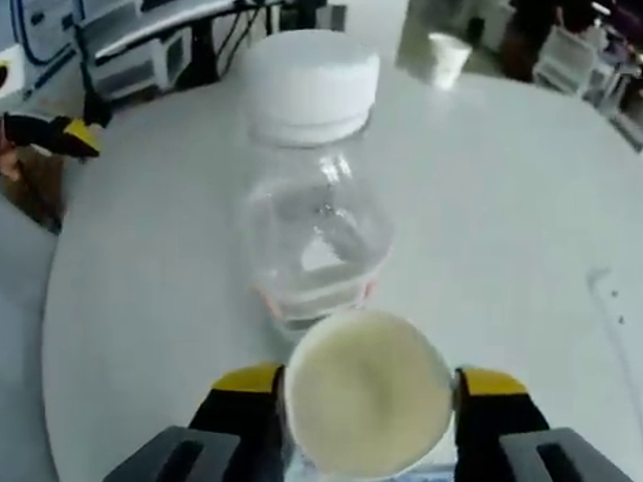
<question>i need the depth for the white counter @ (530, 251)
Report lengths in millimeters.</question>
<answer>That's 229 millimeters.</answer>
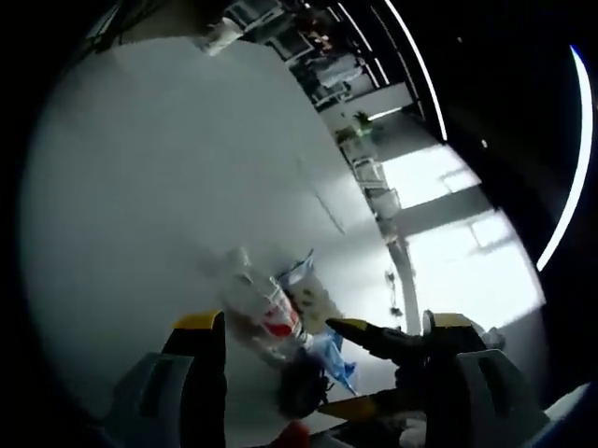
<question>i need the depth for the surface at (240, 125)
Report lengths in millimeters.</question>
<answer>That's 318 millimeters.</answer>
